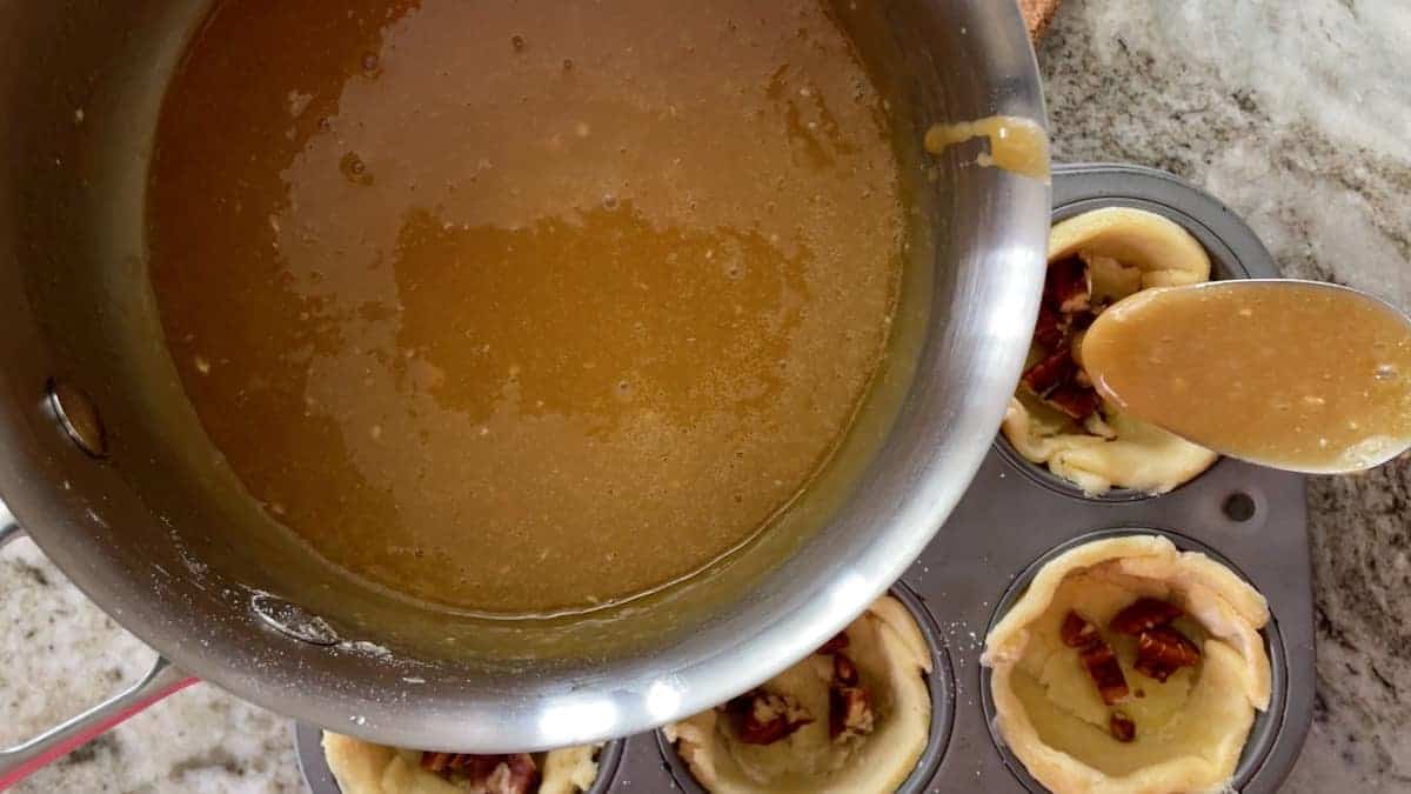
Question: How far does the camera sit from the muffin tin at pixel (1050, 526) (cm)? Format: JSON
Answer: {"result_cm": 36.3}

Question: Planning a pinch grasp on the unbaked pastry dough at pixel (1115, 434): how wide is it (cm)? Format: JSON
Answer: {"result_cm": 6.6}

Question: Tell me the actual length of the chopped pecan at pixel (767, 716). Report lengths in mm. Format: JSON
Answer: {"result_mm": 20}

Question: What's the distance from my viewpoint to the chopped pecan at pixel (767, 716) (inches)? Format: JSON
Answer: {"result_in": 14.4}

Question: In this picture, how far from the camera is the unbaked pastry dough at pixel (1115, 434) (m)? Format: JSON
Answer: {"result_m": 0.368}

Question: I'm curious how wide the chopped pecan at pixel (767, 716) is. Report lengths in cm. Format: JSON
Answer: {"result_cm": 1.2}

